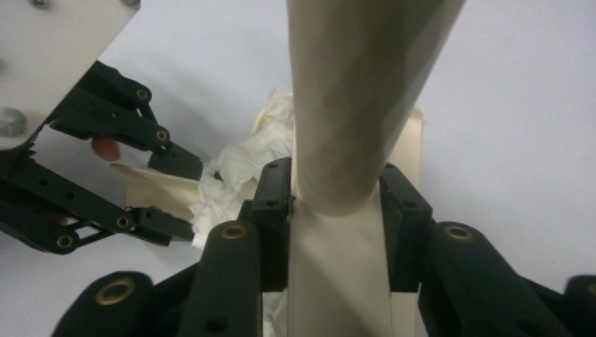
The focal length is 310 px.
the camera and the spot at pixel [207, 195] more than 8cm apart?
Yes
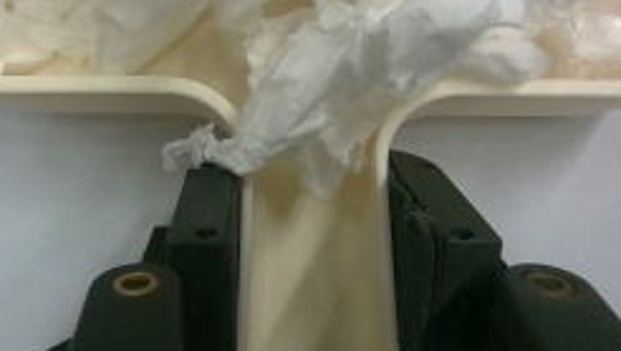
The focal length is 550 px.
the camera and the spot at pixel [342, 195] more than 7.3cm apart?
Yes
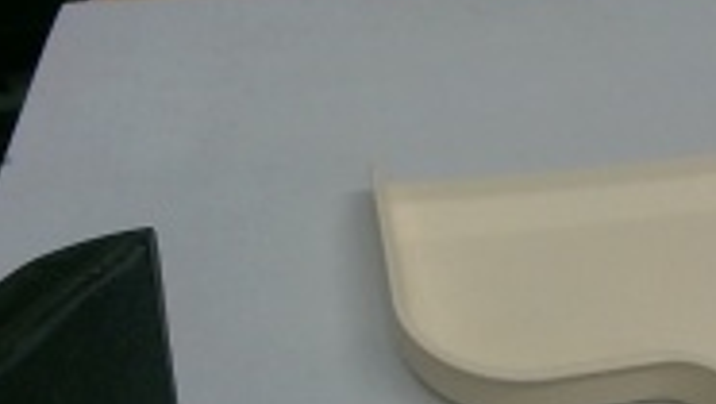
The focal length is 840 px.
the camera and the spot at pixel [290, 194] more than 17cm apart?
Yes
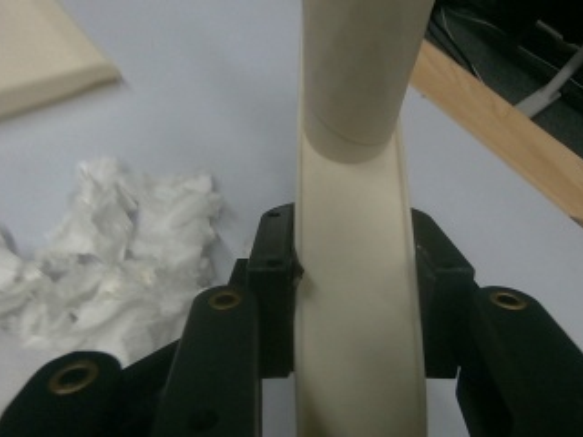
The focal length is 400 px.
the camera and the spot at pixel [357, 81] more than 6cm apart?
Yes
